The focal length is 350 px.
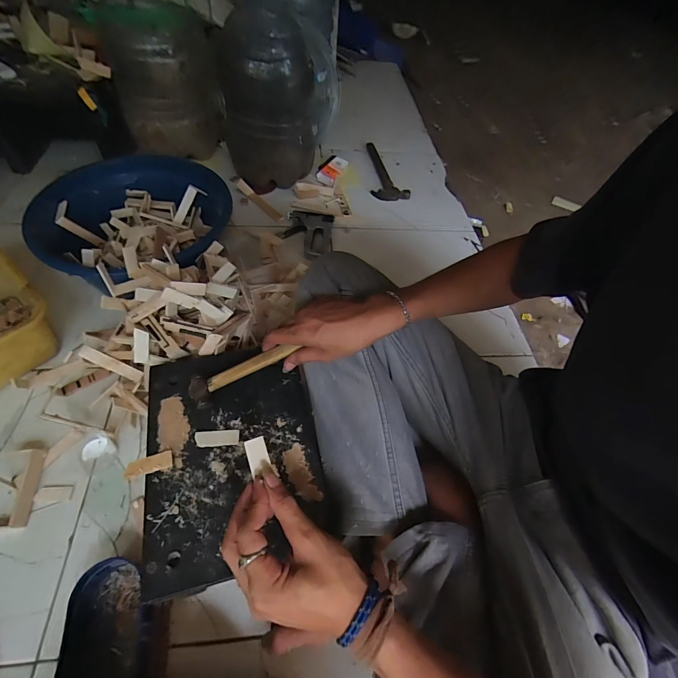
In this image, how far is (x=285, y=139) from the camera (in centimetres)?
82.7

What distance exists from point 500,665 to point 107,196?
96.6 cm

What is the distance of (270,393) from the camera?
48.7cm

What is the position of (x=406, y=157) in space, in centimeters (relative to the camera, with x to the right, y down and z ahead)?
(21.3, -57.3, 110.4)

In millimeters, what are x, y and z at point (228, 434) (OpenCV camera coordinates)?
(-139, 121, 443)

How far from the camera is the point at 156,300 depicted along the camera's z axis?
509mm

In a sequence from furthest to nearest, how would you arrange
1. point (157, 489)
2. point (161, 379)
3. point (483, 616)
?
point (161, 379), point (157, 489), point (483, 616)

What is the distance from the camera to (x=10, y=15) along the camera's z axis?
88.7 cm

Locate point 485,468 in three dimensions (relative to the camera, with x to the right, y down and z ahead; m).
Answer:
(0.176, 0.157, 0.423)

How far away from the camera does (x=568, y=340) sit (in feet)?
2.839

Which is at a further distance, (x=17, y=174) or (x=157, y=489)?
(x=17, y=174)

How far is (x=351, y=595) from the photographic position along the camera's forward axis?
10.74 inches

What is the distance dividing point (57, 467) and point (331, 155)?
39.50 inches

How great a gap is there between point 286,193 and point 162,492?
0.787m

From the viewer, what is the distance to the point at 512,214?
1252 millimetres

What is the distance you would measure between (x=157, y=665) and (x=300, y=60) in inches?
38.65

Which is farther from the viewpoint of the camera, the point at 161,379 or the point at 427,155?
the point at 427,155

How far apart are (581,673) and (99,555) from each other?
561 millimetres

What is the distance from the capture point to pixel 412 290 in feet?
1.432

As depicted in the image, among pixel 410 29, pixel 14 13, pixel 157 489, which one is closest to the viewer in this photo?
pixel 157 489

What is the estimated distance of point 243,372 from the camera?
46.0 cm

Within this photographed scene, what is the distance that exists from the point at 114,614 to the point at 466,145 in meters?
1.830

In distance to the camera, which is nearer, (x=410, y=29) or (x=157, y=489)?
(x=157, y=489)
